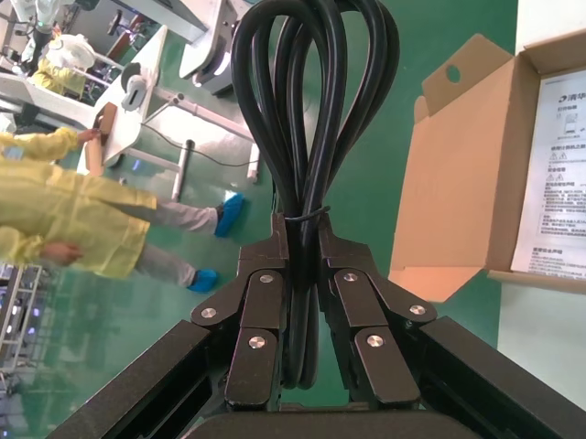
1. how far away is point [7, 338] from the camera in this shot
4.48 meters
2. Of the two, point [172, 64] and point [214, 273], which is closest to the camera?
point [214, 273]
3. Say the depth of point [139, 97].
1.60 meters
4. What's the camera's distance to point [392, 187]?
1.47 meters
